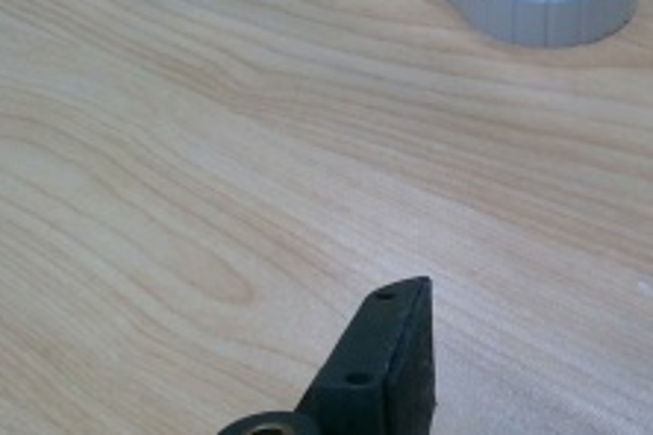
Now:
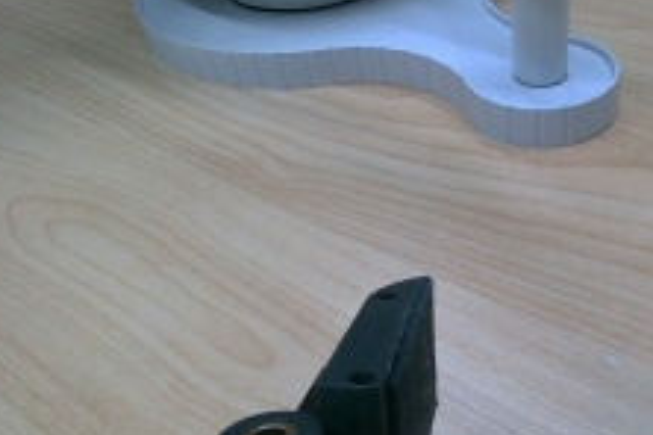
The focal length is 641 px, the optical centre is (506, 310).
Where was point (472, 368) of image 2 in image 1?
[484, 300]
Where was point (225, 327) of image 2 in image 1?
[195, 258]
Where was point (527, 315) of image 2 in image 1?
[545, 238]
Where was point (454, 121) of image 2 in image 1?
[449, 19]
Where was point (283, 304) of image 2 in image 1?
[262, 229]
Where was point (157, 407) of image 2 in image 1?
[120, 351]
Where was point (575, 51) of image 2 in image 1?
out of view
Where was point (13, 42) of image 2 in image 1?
out of view
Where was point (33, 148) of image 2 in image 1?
out of view
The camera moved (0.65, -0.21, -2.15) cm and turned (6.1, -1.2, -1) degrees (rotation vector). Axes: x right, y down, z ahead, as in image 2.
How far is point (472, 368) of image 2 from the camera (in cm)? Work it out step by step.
Match in image 1: (484, 300)
Lens distortion: small
With the camera's turn undone = (484, 300) rotated by (-6.1, 1.2, 1) degrees = (497, 368)
Disparity in x = 497 − 472 = 25 px
Pixels from centre = 497 − 506 = -9 px
Depth = (focal length × move right − pixels from centre × move ahead) / disparity = (641 × 0.65 − (-9) × (-2.15)) / 25 = (416.65 − 19.35) / 25 = 397.3 / 25 = 15.9 cm
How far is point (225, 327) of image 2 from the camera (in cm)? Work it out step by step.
Match in image 1: (195, 258)
Lens distortion: small
With the camera's turn undone = (195, 258) rotated by (-6.1, 1.2, 1) degrees = (213, 321)
Disparity in x = 213 − 225 = -12 px
Pixels from centre = 213 − 506 = -293 px
Depth = (focal length × move right − pixels from centre × move ahead) / disparity = (641 × 0.65 − (-293) × (-2.15)) / (-12) = (416.65 − 629.95) / (-12) = -213.3 / (-12) = 17.8 cm
